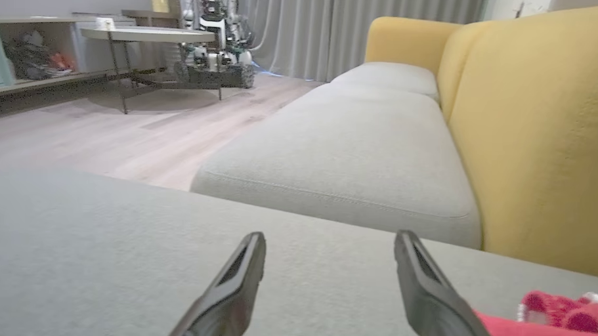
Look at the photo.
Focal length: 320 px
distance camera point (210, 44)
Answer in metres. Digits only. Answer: 2.704
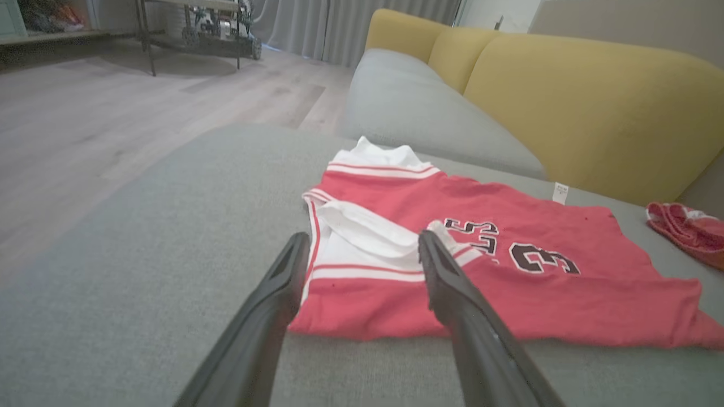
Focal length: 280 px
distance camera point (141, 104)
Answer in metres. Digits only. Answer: 1.313
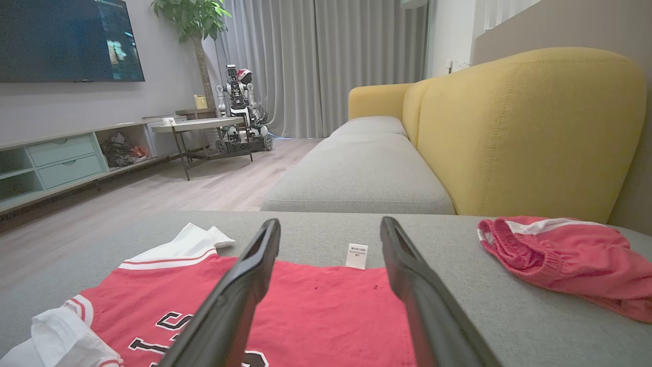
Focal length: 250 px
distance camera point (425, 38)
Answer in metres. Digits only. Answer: 3.124
